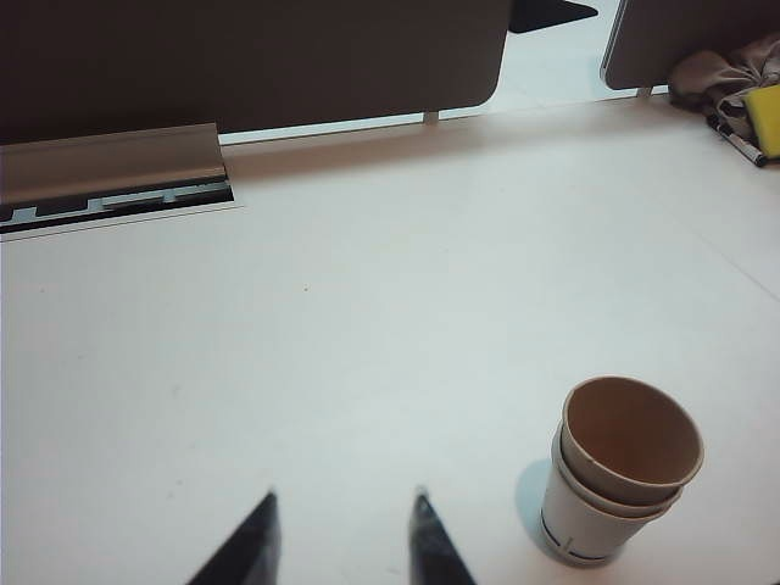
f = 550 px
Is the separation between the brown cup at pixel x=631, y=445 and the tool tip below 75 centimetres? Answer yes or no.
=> yes
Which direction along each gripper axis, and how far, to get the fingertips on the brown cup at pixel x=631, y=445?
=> 15.7 centimetres right, 18.1 centimetres down and 20.5 centimetres forward
